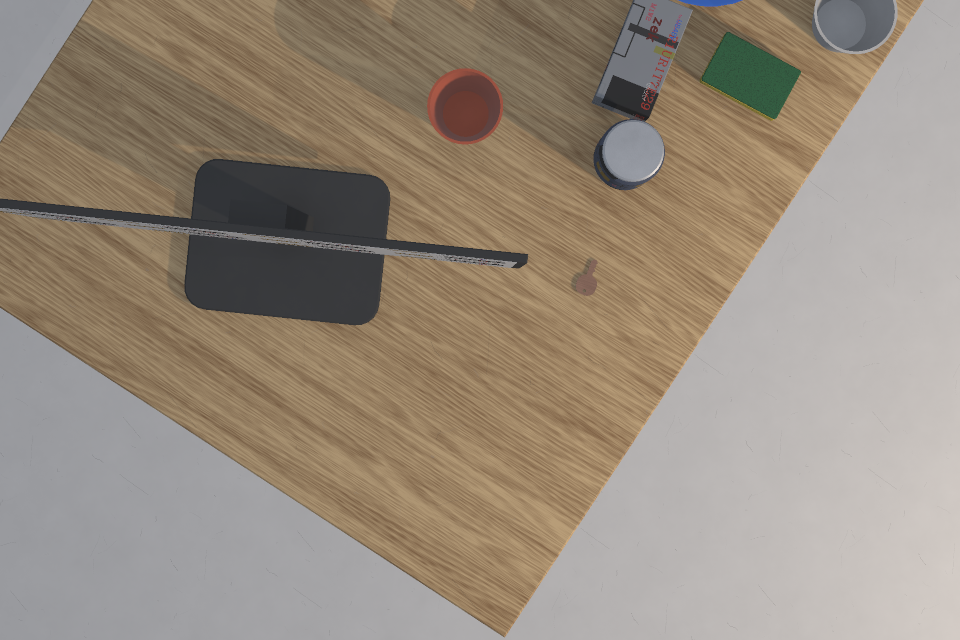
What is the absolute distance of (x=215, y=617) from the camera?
107.13 inches

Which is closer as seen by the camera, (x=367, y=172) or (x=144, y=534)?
(x=367, y=172)

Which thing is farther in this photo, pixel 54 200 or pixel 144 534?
pixel 144 534

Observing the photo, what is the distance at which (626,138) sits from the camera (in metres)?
1.824

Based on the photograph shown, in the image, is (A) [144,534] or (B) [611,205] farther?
(A) [144,534]

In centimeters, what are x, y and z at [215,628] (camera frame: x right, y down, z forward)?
(-41.8, 48.7, 272.1)

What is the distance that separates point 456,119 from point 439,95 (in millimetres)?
52

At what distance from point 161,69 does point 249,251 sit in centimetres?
22.8

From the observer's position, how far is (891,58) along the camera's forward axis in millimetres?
2708

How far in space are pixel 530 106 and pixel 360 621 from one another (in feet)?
3.568

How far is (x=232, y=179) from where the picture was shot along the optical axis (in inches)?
76.05

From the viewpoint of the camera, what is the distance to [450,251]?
1513mm

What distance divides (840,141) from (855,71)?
78.3cm

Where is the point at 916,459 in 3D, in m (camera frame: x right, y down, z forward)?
(0.688, 0.220, 2.717)

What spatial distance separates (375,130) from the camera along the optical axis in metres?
1.941

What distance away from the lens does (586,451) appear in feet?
6.385

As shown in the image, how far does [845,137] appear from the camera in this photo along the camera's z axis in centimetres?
271.0
